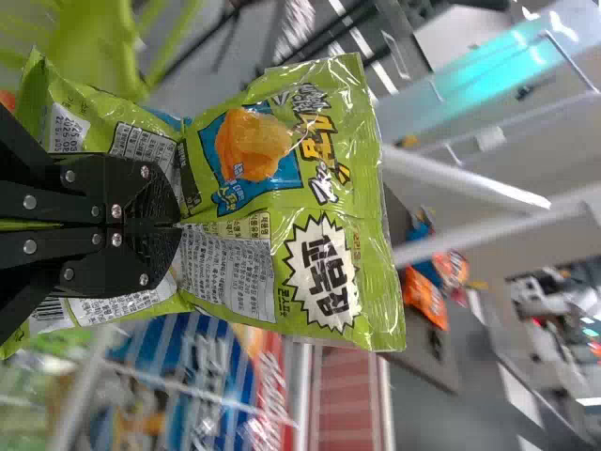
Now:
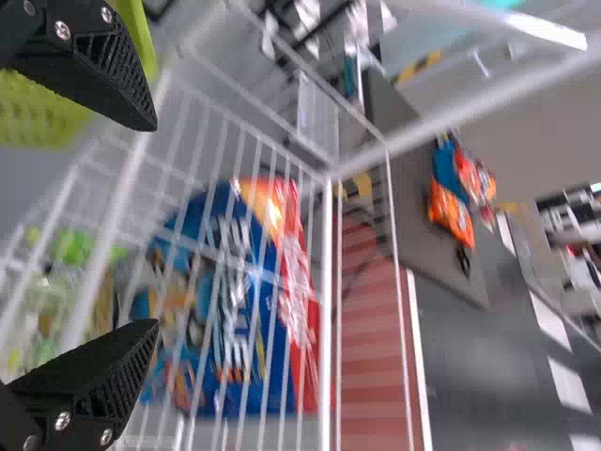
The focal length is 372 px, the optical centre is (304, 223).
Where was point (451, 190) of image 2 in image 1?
[425, 276]
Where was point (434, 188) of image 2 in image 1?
[409, 273]
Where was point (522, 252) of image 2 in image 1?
[492, 323]
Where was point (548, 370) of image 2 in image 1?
[520, 450]
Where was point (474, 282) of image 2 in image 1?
[446, 366]
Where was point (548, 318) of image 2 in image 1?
[518, 391]
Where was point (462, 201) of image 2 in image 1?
[436, 286]
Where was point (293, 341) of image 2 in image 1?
out of view
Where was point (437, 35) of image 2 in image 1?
[413, 120]
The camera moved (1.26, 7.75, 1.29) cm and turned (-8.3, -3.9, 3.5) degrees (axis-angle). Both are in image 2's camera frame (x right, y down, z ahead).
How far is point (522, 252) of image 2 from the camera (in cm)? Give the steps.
In image 1: (492, 323)
Lens distortion: small
With the camera's turn undone = (492, 323) rotated by (8.3, 3.9, -3.5) degrees = (524, 257)
Shift in y = 257 - 252 = 5 px, too small to triangulate
Depth ~ 518.1 cm
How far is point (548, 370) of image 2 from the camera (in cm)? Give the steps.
In image 1: (520, 450)
Lens distortion: small
With the camera's turn undone = (520, 450) rotated by (8.3, 3.9, -3.5) degrees = (550, 376)
Shift in y = 376 - 370 = 6 px, too small to triangulate
Depth ~ 419.5 cm
